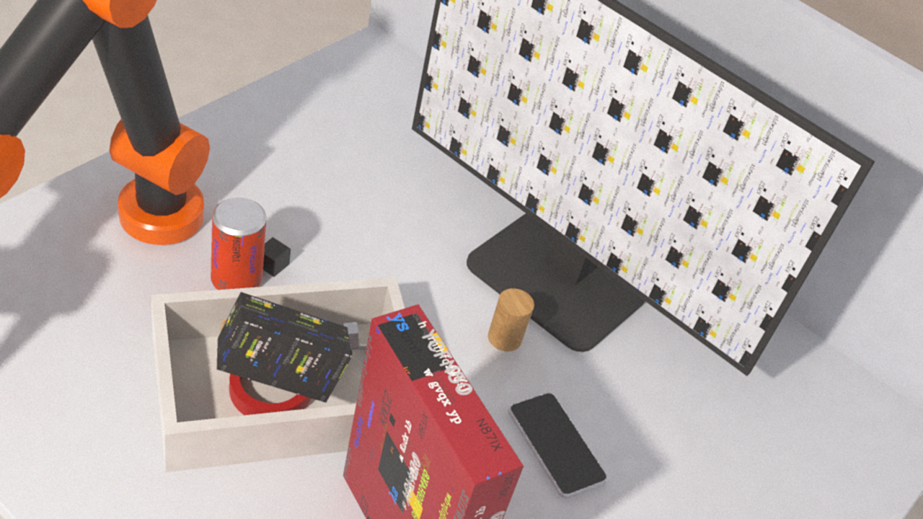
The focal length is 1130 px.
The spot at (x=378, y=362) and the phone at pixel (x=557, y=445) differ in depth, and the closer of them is the spot at (x=378, y=362).
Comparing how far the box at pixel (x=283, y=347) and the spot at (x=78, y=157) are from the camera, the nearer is the box at pixel (x=283, y=347).
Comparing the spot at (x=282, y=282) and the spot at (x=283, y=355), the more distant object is the spot at (x=282, y=282).
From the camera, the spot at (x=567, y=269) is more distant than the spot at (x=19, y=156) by 0.33 m.
